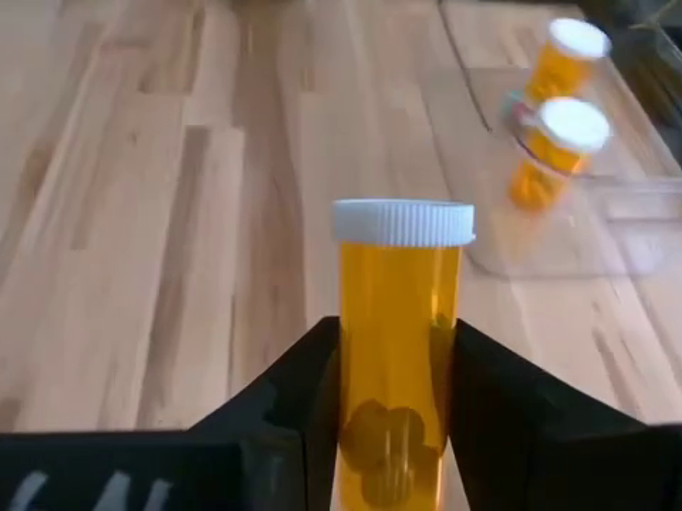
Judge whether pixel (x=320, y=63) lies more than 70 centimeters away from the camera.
No.
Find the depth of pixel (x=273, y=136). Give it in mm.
356 millimeters.
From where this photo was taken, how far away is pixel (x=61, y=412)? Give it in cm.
23.2 centimeters.
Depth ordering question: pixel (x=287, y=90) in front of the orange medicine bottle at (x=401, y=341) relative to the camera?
No.
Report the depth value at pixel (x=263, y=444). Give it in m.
0.043 meters.
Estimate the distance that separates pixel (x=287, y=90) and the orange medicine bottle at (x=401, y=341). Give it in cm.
34.6 centimeters.
